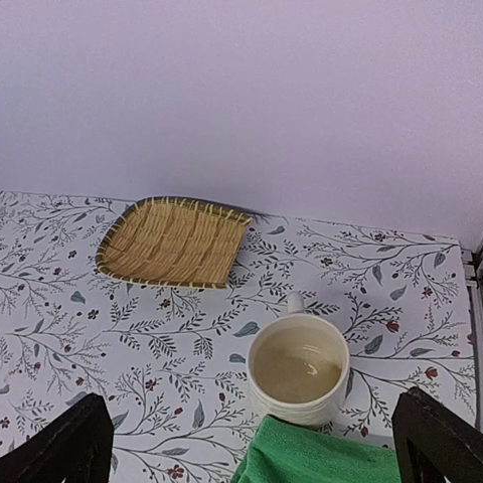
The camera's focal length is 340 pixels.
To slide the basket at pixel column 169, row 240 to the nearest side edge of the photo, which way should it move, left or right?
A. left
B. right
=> A.
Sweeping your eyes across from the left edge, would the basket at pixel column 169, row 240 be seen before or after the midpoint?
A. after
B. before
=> B.
